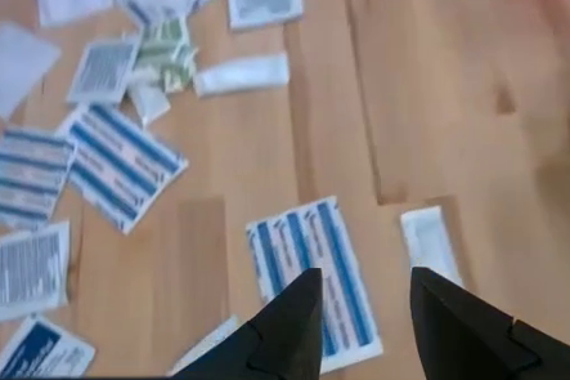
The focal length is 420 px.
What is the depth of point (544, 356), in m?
0.065
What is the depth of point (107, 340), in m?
0.225
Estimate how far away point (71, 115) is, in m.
0.266
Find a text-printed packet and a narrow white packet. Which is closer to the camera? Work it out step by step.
Text-printed packet: pixel (300, 240), depth ≈ 22.9 cm
Narrow white packet: pixel (256, 72), depth ≈ 26.2 cm
Comparison: 22.9 < 26.2
Answer: text-printed packet
